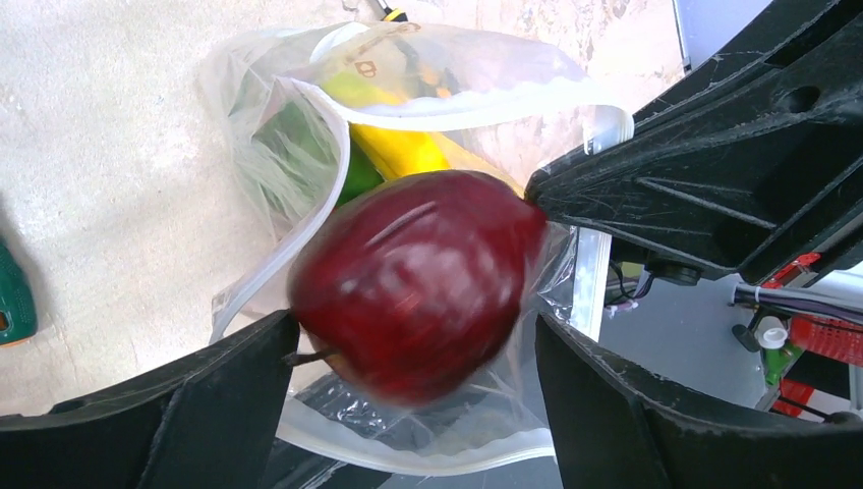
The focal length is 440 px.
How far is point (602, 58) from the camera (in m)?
0.506
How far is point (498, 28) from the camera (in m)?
0.422
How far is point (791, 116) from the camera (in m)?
0.119
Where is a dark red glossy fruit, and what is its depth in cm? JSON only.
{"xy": [411, 275], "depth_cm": 12.5}
